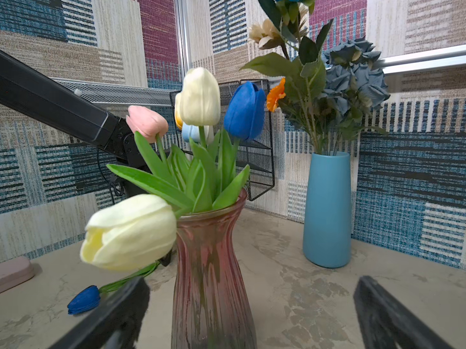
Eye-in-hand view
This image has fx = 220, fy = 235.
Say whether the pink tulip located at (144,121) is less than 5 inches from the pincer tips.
no
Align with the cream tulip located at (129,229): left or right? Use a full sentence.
With the gripper as reference, the cream tulip located at (129,229) sits to the left.
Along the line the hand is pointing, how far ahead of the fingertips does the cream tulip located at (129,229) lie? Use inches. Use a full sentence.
In the gripper's forward direction, the gap from the tips to the cream tulip located at (129,229) measures 0.6 inches.
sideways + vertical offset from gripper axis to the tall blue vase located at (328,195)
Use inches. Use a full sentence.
To line the gripper up with the tall blue vase located at (328,195) in its own frame, it should move 6.0 inches to the right and 5.6 inches down.
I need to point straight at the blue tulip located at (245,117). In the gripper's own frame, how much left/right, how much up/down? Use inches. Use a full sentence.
The alignment correction needed for the blue tulip located at (245,117) in the gripper's own frame is 0.1 inches to the left and 1.7 inches up.
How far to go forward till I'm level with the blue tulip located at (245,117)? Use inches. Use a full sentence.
Ignoring sideways offset, the blue tulip located at (245,117) is ahead of the fingertips along the gripper's pointing direction by 4.2 inches.
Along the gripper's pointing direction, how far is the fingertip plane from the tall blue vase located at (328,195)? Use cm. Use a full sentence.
The axial distance from the jaws to the tall blue vase located at (328,195) is 28.4 centimetres.
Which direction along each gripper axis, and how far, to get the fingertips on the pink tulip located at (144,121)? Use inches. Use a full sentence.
The TCP reaches the pink tulip located at (144,121) after a tool-frame translation of 4.3 inches to the left, 1.0 inches up and 6.3 inches forward.
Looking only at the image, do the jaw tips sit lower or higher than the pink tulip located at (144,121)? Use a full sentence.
The jaw tips are lower in the image.
